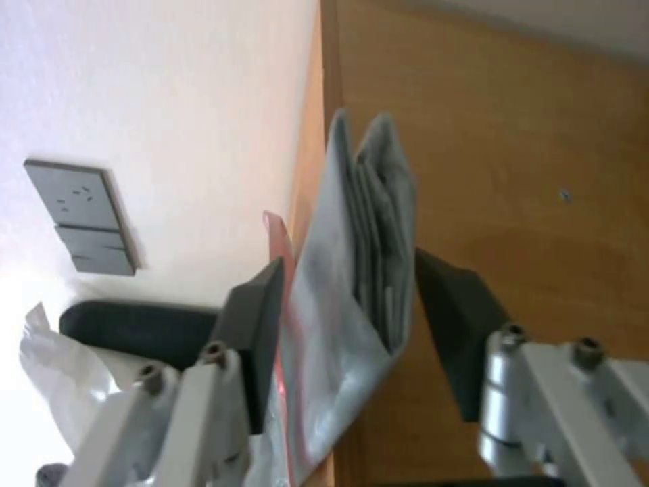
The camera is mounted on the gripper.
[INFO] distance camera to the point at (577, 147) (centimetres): 23.9
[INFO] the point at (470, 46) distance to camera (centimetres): 27.6
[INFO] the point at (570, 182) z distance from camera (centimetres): 21.6
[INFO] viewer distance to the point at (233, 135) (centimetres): 36.4
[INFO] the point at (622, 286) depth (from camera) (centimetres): 18.2
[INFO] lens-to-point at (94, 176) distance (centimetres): 39.1
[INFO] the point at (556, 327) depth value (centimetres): 16.0
